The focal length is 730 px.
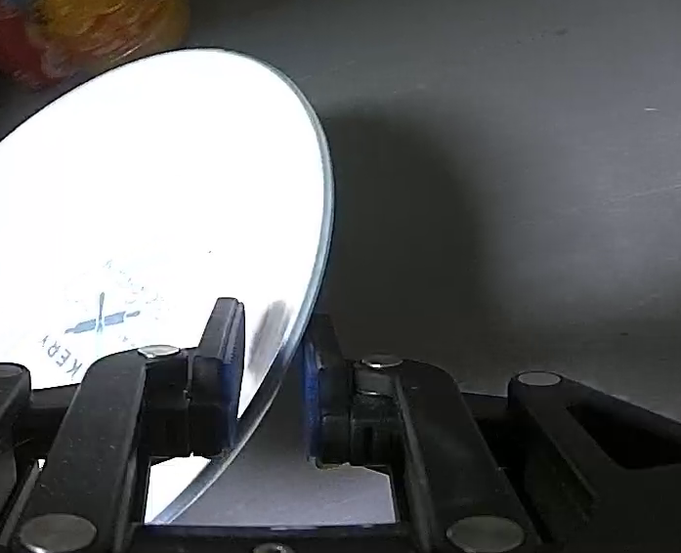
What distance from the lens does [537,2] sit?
31.3 cm

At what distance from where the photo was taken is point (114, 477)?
6.7 centimetres

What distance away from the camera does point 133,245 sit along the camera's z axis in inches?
7.28

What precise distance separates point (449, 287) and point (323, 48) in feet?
0.47

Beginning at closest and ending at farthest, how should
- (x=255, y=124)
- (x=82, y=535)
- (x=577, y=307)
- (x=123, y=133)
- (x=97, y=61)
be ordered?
(x=82, y=535) → (x=255, y=124) → (x=123, y=133) → (x=577, y=307) → (x=97, y=61)

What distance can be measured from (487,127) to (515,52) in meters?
0.04

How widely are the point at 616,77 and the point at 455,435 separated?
25.3 cm

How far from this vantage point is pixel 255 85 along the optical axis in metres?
0.17

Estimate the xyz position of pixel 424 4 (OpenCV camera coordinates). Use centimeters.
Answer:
(4.3, -13.2, 33.7)

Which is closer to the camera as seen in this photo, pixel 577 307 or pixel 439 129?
pixel 577 307

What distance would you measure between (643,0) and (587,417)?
0.27 meters

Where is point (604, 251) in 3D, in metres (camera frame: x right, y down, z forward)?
(0.102, -0.007, 0.268)

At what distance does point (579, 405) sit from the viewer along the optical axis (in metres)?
0.09

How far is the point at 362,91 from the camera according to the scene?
13.11 inches

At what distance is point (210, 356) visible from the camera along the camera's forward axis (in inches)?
4.25

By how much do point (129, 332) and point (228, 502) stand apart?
13.6 cm

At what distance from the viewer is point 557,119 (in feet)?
0.96

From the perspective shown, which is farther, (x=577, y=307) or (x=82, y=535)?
(x=577, y=307)

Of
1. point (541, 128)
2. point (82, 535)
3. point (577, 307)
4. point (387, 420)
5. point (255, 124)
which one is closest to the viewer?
point (82, 535)

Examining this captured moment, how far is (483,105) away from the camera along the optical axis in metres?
0.31

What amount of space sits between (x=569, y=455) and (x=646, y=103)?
0.809 ft

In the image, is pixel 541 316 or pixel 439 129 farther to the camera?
pixel 439 129

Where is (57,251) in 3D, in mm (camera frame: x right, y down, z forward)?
(-79, -5, 193)
